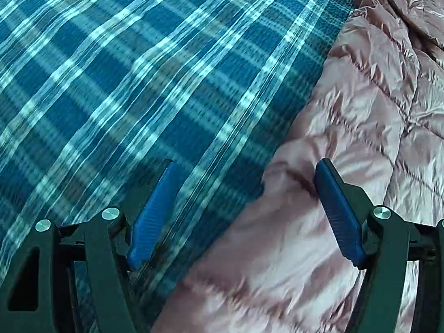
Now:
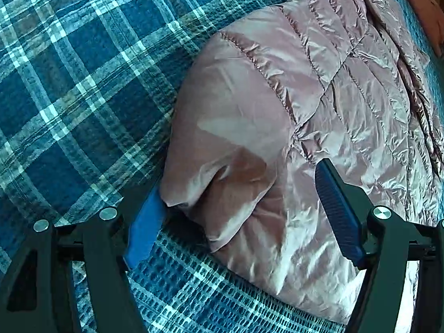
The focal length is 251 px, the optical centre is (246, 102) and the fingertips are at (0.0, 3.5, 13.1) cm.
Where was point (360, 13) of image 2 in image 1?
[404, 51]
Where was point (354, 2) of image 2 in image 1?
[391, 37]
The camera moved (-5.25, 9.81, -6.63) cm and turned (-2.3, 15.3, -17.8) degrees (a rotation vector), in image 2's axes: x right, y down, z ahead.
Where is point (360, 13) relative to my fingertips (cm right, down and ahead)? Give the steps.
Same point in image 1: (404, 51)
Lens distortion: too large to triangulate
Estimated depth ≈ 28.1 cm
Right of the camera ≈ 14.4 cm
Down from the camera ≈ -11.2 cm
From the fingertips = (right, down, depth) − fingertips = (14.4, -11.2, 28.1) − (0.0, 3.5, 13.1) = (14.4, -14.7, 15.0) cm
If I closed now, would that point be between the fingertips? no
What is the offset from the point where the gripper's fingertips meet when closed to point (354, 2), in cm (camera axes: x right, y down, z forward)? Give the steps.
Same point in image 1: (391, 37)
Lens distortion: too large to triangulate
Estimated depth ≈ 28.3 cm
Right of the camera ≈ 14.0 cm
Down from the camera ≈ -12.9 cm
From the fingertips = (right, down, depth) − fingertips = (14.0, -12.9, 28.3) − (0.0, 3.5, 13.1) = (14.0, -16.4, 15.2) cm
If I closed now, would that point be between the fingertips? no
